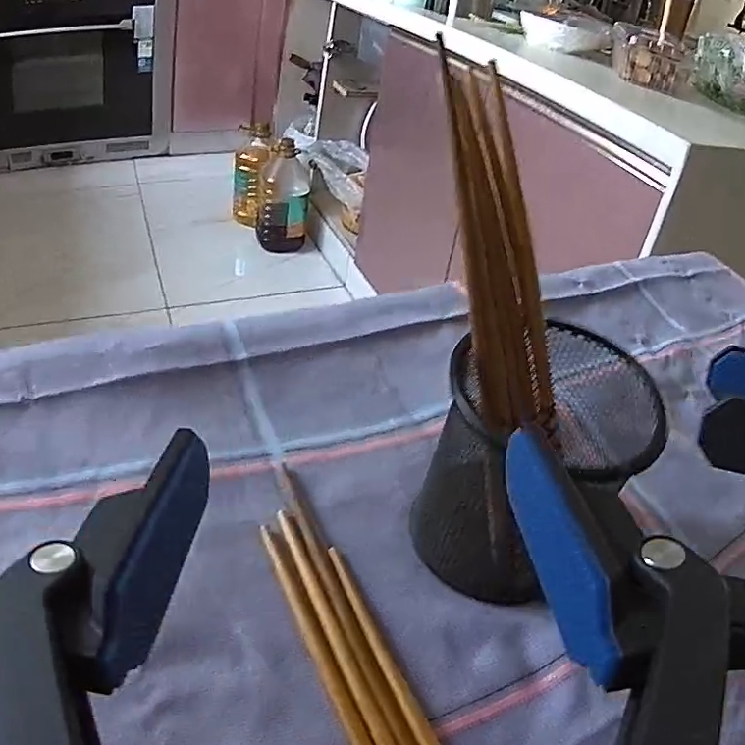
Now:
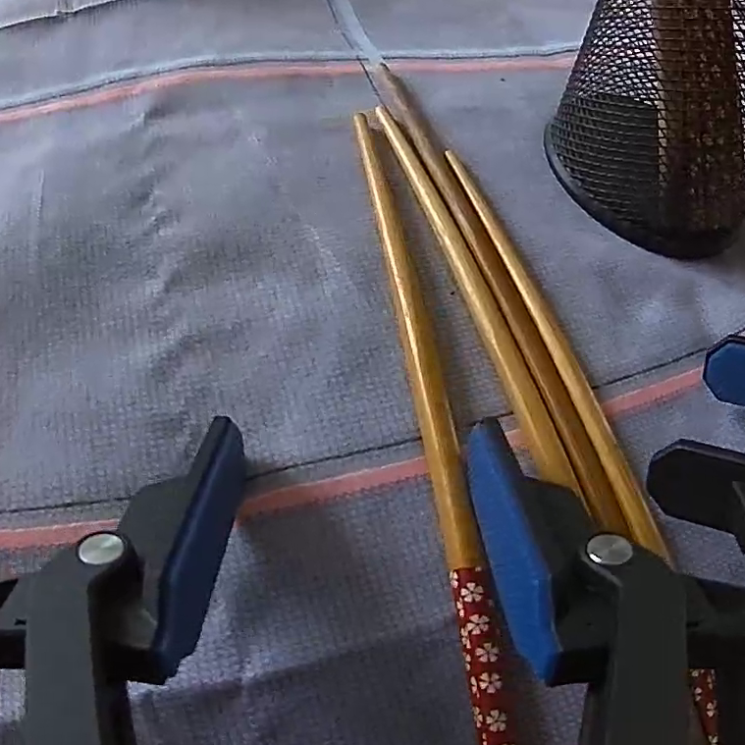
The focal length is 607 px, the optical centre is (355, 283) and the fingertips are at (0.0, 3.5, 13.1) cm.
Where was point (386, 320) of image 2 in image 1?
[290, 685]
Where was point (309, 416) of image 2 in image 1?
out of view
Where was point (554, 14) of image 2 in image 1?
[426, 374]
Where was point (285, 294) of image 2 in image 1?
[220, 672]
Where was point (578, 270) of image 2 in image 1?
[428, 632]
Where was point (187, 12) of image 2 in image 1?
[128, 406]
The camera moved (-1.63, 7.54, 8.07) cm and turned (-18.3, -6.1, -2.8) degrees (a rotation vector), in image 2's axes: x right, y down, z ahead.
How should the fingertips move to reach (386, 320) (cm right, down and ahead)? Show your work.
Match in image 1: (290, 685)
Lens distortion: too large to triangulate
Estimated depth ~ 15.2 cm
Right of the camera = (x - centre x) * depth / focal length = (386 - 355) * 15.2 / 607 = 0.8 cm
Down from the camera = (y - centre y) * depth / focal length = (320 - 283) * 15.2 / 607 = 0.9 cm
From the fingertips = (right, down, depth) - fingertips = (0.8, 0.9, 15.2) - (0.0, 3.5, 13.1) = (0.8, -2.6, 2.1) cm
Between the fingers? no
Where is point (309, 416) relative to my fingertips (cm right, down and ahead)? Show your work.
Match in image 1: out of view, so can't triangulate
Estimated depth ~ 13.3 cm
Right of the camera = (x - centre x) * depth / focal length = (309 - 355) * 13.3 / 607 = -1.0 cm
Down from the camera = (y - centre y) * depth / focal length = (416 - 283) * 13.3 / 607 = 2.9 cm
From the fingertips = (right, down, depth) - fingertips = (-1.0, 2.9, 13.3) - (0.0, 3.5, 13.1) = (-1.0, -0.6, 0.2) cm
Between the fingers? yes
